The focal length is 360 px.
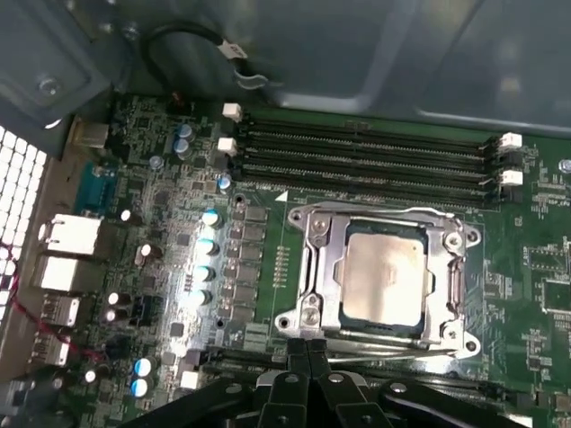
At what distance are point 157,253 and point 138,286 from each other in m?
0.020

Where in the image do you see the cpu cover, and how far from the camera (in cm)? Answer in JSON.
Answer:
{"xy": [443, 277], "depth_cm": 17.9}

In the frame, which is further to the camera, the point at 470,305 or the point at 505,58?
the point at 470,305

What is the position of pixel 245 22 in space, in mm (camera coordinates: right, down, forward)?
(-17, -81, 152)

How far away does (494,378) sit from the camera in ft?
0.570

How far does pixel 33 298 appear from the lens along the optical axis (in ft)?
0.524

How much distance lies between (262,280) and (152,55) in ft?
0.406

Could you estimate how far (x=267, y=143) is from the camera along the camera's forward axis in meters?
0.198

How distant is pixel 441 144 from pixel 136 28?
164 mm

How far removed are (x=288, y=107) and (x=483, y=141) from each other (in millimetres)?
111

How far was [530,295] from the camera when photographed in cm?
18.3

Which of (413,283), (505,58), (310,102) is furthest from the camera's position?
(310,102)

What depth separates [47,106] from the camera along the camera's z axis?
0.144 metres

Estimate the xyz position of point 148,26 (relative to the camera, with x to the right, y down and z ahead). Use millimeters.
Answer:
(-60, -82, 156)

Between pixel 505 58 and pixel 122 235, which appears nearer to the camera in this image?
pixel 505 58

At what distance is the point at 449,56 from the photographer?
15.3 centimetres

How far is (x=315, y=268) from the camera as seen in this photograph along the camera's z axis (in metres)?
0.182

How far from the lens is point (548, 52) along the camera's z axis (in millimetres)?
145
